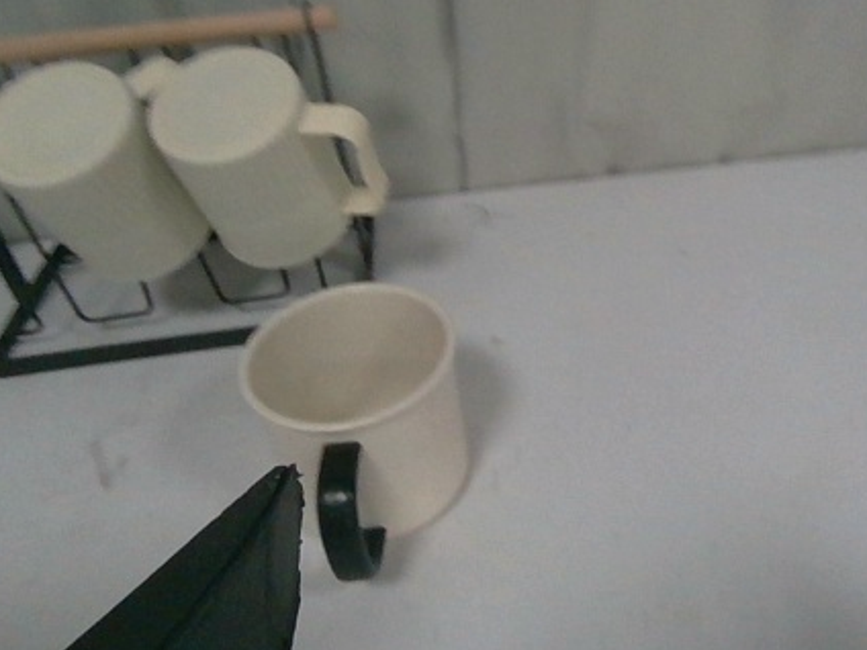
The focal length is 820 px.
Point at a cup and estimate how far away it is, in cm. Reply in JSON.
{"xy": [350, 370], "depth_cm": 42.4}
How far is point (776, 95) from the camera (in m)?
0.600
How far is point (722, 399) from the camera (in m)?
0.444
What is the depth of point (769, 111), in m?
0.610
